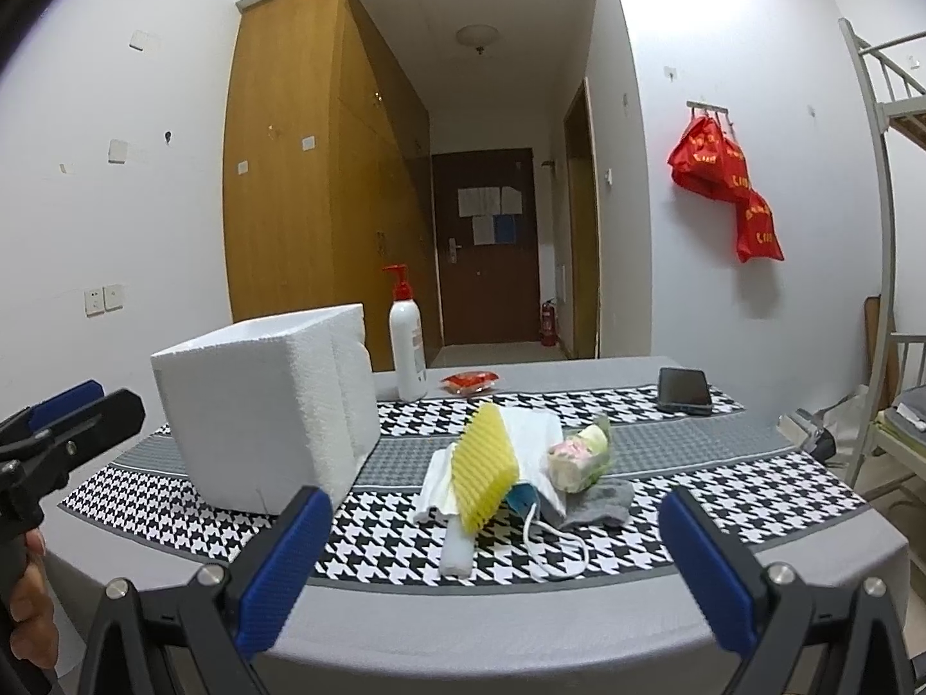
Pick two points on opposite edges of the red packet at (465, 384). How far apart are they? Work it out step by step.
Actual span ≈ 8.9 cm
Endpoints: (443, 389), (498, 377)
Span in pixels = √((498 - 443)² + (389 - 377)²) = 56 px
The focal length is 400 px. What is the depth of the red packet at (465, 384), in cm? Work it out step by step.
Distance = focal length · actual span / span in pixels = 400 · 8.9 / 56 = 63.6 cm
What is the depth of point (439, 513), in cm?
31.9
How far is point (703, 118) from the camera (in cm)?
113.4
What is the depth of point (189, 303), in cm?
125.7
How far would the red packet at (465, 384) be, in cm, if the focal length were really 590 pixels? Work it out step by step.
Distance = focal length · actual span / span in pixels = 590 · 8.9 / 56 = 93.8 cm
